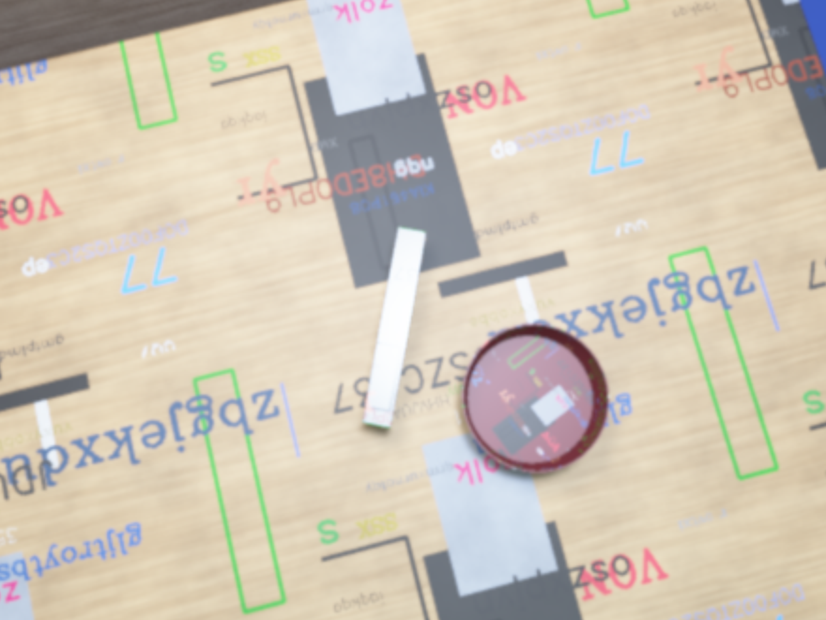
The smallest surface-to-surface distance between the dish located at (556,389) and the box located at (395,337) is 5 cm.
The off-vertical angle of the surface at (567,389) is 90°.
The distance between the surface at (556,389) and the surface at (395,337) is 13 cm.
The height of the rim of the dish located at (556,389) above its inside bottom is 3 cm.
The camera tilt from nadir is 7°.
